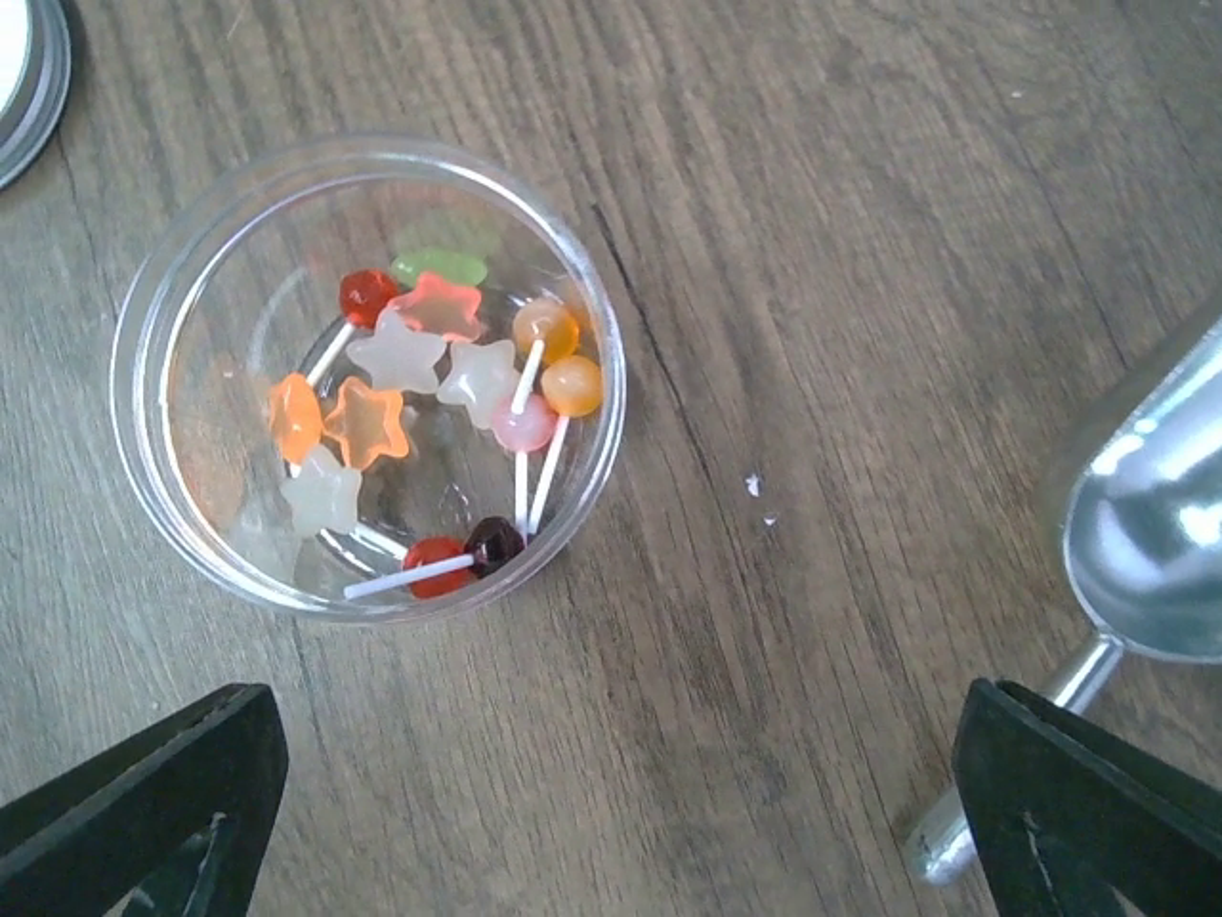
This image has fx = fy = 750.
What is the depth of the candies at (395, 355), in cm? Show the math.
Actual size: about 1.9 cm
Edges: (364, 338), (437, 379)
Size in pixels = sqrt((437 - 364)^2 + (379 - 338)^2) = 84 px
Depth = focal length * actual size / size in pixels = 750 * 1.9 / 84 = 17.0 cm
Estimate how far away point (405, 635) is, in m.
0.175
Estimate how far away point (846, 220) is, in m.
0.192
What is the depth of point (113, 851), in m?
0.065
